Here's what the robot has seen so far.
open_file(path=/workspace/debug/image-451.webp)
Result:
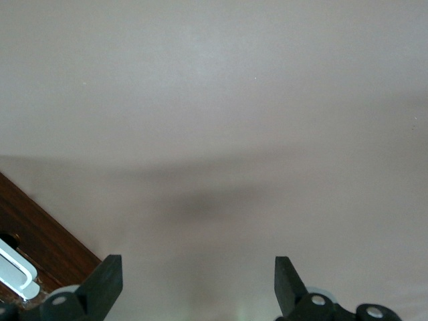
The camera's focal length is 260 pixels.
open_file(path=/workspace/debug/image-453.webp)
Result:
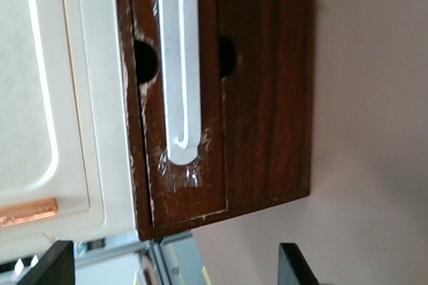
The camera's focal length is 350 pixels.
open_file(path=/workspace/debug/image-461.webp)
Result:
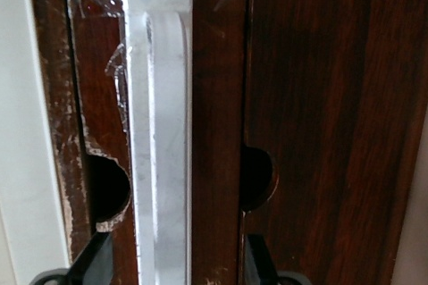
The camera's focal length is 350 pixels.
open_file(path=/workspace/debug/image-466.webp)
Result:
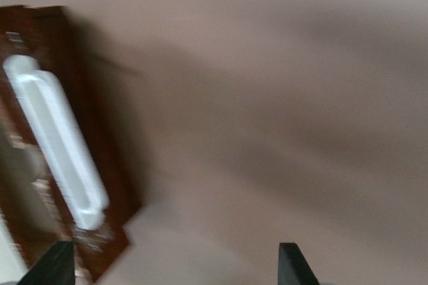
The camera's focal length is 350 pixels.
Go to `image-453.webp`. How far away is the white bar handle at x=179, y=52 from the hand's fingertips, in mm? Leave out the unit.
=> 178
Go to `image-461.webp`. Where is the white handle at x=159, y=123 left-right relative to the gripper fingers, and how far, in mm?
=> left 5
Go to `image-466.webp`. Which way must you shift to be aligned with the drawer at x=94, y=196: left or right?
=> left
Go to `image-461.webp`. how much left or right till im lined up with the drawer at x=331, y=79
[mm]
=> right 82
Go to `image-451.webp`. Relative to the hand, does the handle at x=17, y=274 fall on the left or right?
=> left
